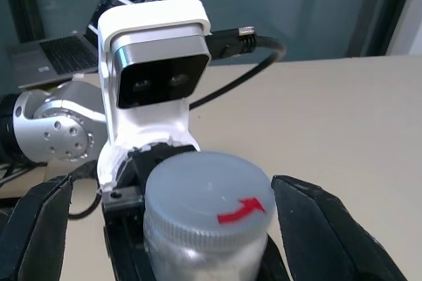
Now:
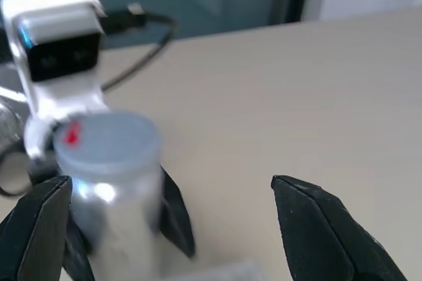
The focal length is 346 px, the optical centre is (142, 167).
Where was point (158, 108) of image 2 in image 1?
[226, 135]
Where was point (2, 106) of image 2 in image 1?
[75, 124]
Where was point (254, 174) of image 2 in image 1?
hidden
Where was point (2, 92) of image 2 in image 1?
[77, 109]
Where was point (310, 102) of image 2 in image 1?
[403, 148]
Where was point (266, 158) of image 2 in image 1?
[347, 208]
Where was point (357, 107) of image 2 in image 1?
out of view
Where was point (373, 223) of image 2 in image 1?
out of view
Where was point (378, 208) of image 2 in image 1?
out of view
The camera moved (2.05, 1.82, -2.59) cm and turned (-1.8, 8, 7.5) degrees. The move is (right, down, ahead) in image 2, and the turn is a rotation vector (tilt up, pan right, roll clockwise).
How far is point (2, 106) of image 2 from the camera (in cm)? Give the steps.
In image 1: (75, 124)
Lens distortion: small
Corrected for the turn = (75, 124) rotated by (1.8, -8, -7.5) degrees = (17, 124)
Disparity in y = 124 - 106 = 18 px
Pixels from centre = 124 - 167 = -43 px
Depth = (focal length × move down - pixels from centre × move ahead) / disparity = (346 × 1.82 - (-43) × (-2.59)) / 18 = (629.72 - 111.37) / 18 = 518.35 / 18 = 28.8 cm
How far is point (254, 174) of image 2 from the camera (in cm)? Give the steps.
In image 1: hidden, so can't triangulate
Depth ≈ 42.2 cm
